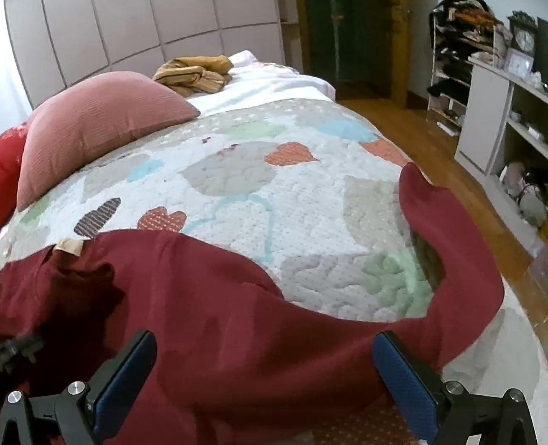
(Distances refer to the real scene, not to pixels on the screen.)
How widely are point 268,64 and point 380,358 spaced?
3.851 feet

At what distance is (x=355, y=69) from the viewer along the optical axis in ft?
8.247

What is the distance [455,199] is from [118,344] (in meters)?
0.331

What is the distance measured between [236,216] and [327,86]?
1.945 feet

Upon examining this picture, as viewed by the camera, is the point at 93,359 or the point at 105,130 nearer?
the point at 93,359

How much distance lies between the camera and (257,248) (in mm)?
210

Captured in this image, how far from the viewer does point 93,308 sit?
165mm

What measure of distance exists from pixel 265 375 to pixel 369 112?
2148 millimetres

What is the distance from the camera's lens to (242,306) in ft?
0.441

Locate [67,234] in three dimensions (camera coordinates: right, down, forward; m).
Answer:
(-0.280, 0.005, 0.270)

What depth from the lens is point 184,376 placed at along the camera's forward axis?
0.389 feet

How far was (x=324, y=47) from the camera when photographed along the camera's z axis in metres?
2.326

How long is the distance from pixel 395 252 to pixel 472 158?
1464 millimetres

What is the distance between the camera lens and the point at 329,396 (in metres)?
0.097

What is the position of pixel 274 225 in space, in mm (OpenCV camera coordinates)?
(0, 3, 225)

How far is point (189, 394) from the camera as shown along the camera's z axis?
109 mm

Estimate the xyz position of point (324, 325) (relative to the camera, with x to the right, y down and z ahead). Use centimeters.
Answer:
(2.8, 5.4, 12.7)

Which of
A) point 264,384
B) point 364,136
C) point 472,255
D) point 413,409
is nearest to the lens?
point 413,409

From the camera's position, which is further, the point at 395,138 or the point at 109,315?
the point at 395,138

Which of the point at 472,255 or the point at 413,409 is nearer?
the point at 413,409

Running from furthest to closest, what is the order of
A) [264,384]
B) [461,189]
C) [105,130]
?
[461,189], [105,130], [264,384]

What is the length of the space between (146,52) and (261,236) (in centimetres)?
196.8

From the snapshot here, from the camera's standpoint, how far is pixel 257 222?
0.231 m
